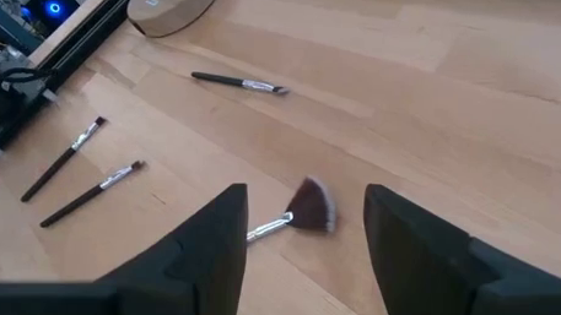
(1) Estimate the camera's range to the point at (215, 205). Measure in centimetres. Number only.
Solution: 8.8
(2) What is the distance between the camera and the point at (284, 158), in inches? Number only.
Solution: 13.2
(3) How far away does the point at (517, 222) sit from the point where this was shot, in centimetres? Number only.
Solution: 23.7
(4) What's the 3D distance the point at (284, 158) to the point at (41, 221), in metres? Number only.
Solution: 0.294
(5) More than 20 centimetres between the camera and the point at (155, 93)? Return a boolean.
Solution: True
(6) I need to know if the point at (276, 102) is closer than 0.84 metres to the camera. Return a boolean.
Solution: True
